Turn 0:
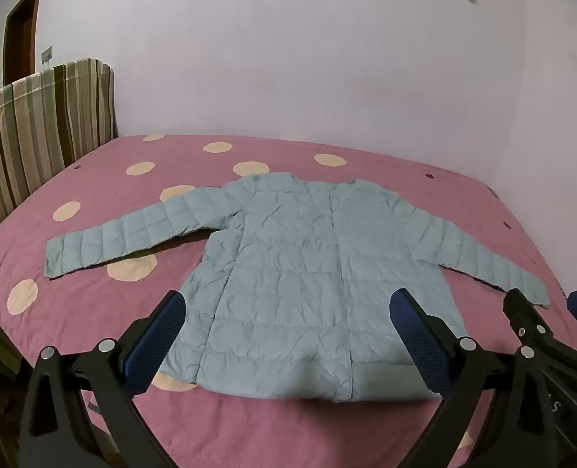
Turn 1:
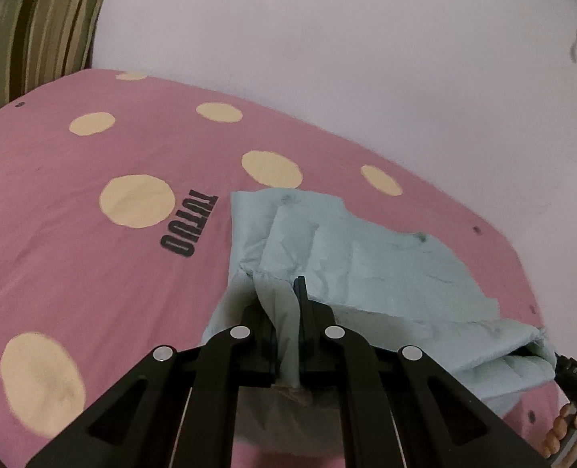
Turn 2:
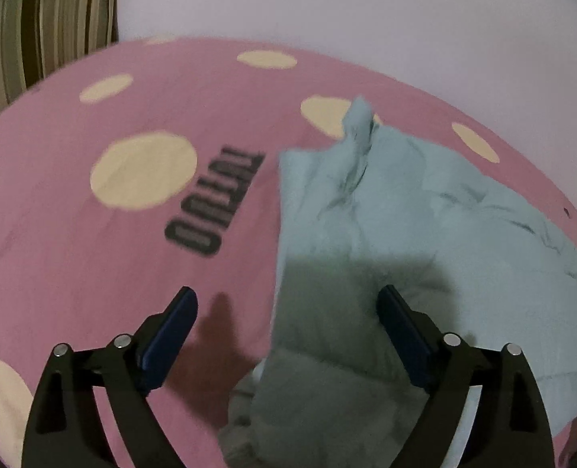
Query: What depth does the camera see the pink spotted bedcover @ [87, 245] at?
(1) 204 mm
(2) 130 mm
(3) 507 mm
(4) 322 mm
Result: 2
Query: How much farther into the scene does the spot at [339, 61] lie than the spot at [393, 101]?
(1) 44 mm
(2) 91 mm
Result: 2
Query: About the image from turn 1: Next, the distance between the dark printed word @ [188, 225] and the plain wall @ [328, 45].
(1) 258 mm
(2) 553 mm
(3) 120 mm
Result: 2
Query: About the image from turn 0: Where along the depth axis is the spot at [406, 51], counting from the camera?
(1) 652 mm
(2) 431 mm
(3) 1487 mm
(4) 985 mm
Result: 1
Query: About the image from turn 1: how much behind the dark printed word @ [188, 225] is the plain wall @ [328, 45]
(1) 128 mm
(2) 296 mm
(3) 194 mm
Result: 3
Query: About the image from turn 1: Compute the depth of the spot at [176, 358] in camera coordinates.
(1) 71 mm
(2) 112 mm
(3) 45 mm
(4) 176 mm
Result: 1
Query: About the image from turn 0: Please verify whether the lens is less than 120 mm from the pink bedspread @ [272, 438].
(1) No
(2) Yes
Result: 1
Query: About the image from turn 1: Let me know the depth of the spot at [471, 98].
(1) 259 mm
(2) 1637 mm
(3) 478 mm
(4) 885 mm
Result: 3
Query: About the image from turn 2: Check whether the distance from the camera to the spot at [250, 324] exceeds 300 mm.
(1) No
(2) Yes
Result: 1
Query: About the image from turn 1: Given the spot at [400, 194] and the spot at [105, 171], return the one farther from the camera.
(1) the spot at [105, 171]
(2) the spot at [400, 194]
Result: 2
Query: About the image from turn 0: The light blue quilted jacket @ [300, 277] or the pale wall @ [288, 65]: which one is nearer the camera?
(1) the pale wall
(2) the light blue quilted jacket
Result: 2
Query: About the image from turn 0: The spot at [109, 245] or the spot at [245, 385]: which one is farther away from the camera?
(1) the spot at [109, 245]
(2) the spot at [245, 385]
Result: 1
